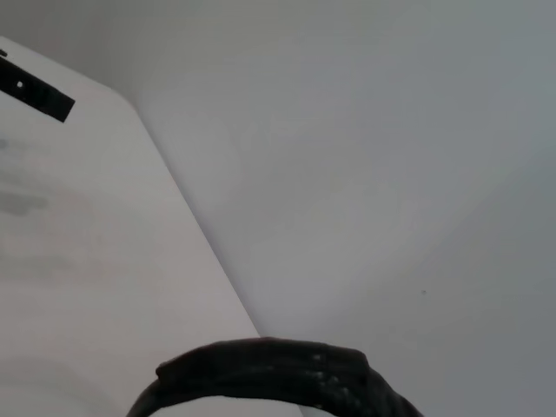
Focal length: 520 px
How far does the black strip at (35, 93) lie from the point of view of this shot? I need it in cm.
Maybe 35.0 cm.
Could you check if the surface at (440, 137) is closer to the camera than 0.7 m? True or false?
true
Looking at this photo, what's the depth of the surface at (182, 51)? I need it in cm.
Maybe 70.4 cm.
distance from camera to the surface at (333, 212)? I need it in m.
Somewhere near 0.522 m.
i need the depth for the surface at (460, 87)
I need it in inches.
The depth is 18.3 in.
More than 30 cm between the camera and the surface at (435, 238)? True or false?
true
